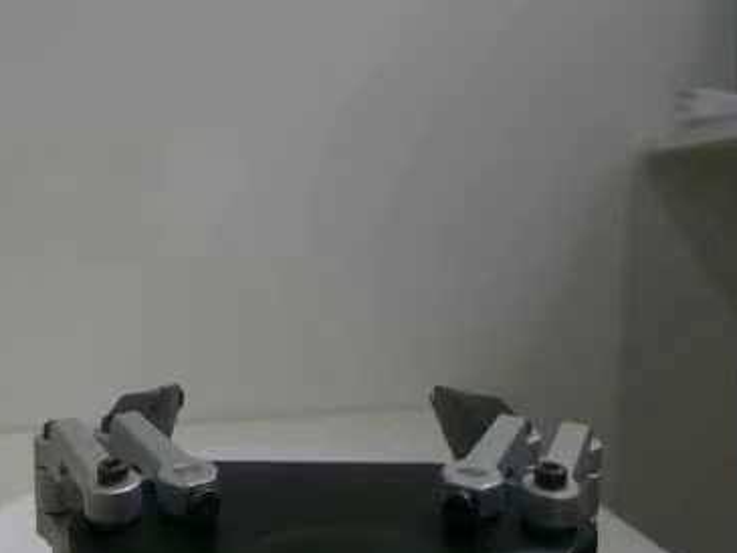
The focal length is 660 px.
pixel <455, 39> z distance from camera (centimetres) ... 73.7
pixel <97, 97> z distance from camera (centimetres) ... 62.7
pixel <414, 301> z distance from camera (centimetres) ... 75.1
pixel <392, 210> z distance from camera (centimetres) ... 73.3
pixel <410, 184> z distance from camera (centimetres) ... 73.7
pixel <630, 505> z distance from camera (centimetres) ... 86.2
